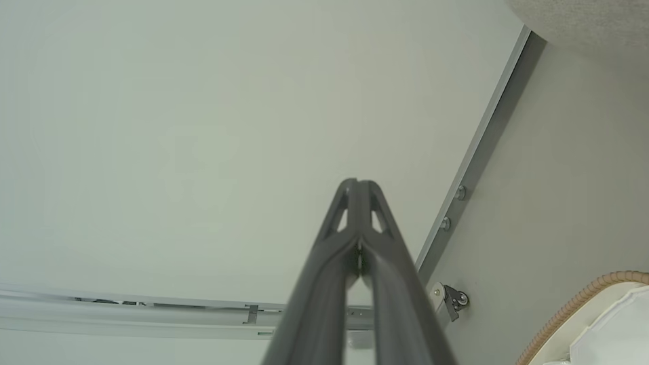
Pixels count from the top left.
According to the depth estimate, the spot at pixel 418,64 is 59.2 cm from the camera.
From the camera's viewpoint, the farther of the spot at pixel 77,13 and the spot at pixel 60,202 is the spot at pixel 60,202.
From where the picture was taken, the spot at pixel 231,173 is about 69.0 cm away.
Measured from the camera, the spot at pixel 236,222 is 75.6 cm away.
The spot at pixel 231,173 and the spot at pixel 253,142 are 8.4 cm apart.
